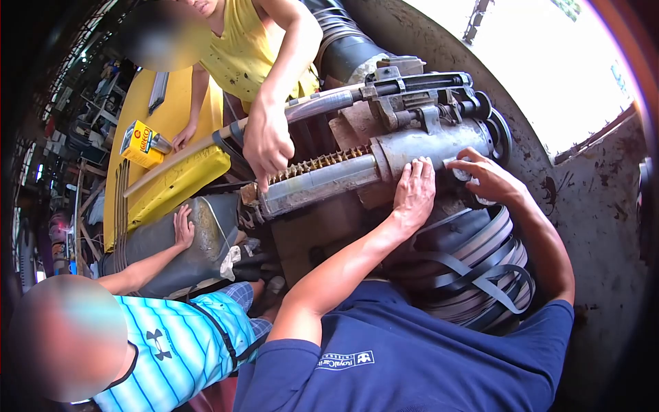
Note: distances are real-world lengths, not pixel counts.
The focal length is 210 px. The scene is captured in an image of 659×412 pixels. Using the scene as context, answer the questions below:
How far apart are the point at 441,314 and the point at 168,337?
2.482 feet

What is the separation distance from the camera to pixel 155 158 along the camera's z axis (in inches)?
28.85

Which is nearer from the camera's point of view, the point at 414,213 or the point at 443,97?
the point at 414,213

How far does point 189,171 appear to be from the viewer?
74.0 centimetres

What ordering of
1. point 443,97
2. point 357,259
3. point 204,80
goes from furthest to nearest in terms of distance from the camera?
point 204,80, point 443,97, point 357,259

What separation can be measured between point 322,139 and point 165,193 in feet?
2.676

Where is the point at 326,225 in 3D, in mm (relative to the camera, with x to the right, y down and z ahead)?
(-38, 87, 1351)

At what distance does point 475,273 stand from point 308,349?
0.489 m

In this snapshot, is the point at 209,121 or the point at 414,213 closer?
the point at 414,213

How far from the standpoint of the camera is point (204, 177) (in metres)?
0.809

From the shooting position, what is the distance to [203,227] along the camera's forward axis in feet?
2.333

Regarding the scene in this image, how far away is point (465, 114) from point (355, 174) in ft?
1.111

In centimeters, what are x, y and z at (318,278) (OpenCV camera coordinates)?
(-2.2, 10.1, 30.8)

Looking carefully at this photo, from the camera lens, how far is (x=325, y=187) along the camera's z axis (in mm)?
432

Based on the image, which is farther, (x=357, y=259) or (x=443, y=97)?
(x=443, y=97)

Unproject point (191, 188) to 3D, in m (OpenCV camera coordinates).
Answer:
(-0.660, -0.106, 0.829)

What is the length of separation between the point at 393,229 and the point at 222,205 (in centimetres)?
84.1

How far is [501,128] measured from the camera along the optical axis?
0.395 meters

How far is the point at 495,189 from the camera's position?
290 millimetres

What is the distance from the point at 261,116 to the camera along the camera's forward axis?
1.022 feet

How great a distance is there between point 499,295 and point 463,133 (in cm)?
45.1

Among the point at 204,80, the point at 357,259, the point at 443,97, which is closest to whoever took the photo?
the point at 357,259

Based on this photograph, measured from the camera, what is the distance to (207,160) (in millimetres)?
738
